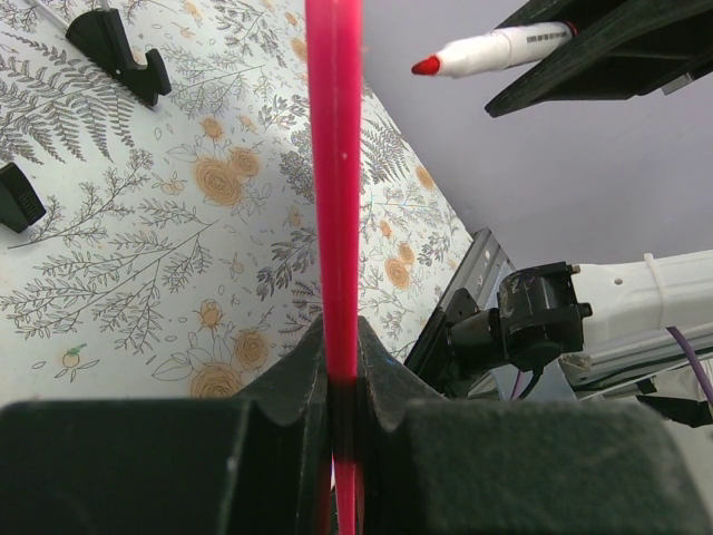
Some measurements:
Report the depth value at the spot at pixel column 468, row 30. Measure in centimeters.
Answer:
The spot at pixel column 468, row 30 sits about 60.0 centimeters away.
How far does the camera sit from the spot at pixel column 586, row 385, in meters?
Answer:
The depth is 0.716 meters.
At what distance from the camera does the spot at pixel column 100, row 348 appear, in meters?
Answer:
Roughly 0.244 meters.
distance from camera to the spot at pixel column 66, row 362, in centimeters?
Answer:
Approximately 23.0 centimeters.
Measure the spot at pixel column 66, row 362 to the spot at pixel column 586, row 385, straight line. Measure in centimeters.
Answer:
Straight line: 74.4 centimeters.
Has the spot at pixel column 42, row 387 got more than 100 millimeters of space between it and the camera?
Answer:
yes
